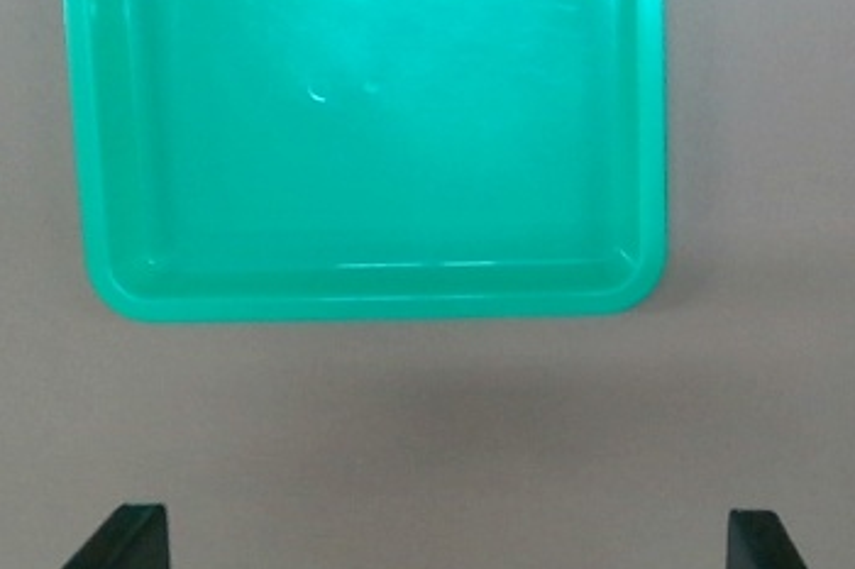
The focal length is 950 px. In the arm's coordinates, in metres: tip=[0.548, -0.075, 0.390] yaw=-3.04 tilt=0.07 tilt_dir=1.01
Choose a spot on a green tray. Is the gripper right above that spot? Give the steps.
Green tray: pixel (370, 64)
Going straight down, the gripper lands at: (522, 181)
Error right in the image ≈ -0.087 m
Error up in the image ≈ 0.070 m
Image right, in the arm's axes = (cos(yaw), sin(yaw)) = (cos(-3.04), sin(-3.04)) = (-0.995, -0.101)
Image up, in the arm's axes = (-sin(yaw), cos(yaw)) = (0.101, -0.995)
Move = error right × image right + error up × image up = -0.087 × (-0.995, -0.101) + 0.070 × (0.101, -0.995) = (0.094, -0.061) m
Target = tip + move = (0.548, -0.075) + (0.094, -0.061) = (0.642, -0.136) m
Distance to move = √(0.094² + (-0.061)²) = 0.112 m
Lined up (within 0.02 m)? 0.112 ≥ 0.02, so no
